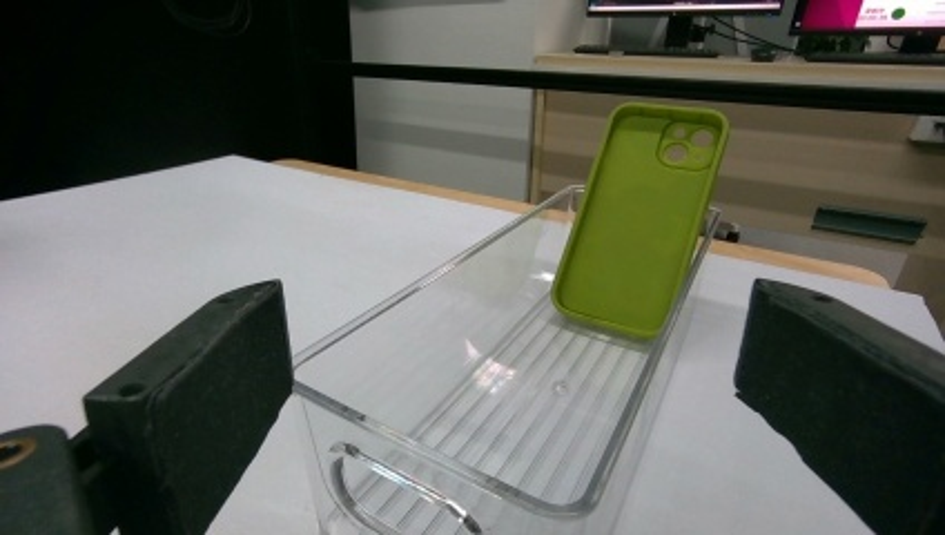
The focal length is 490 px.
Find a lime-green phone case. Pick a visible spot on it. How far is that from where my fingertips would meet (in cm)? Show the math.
Where the fingertips would meet: at (509, 294), depth ≈ 11.2 cm
Lime-green phone case: at (638, 224), depth ≈ 30.8 cm
Ahead = object depth - fingertip depth = 30.8 - 11.2 = 19.6 cm
Right of the fingertips ≈ 9.8 cm
Down from the fingertips ≈ -3.4 cm
Straight-line distance = √(ahead² + right² + down²) = √(19.6² + 9.8² + (-3.4)²) = 22.2 cm
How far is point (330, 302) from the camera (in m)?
0.331
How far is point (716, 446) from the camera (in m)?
0.216
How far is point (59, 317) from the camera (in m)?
0.308
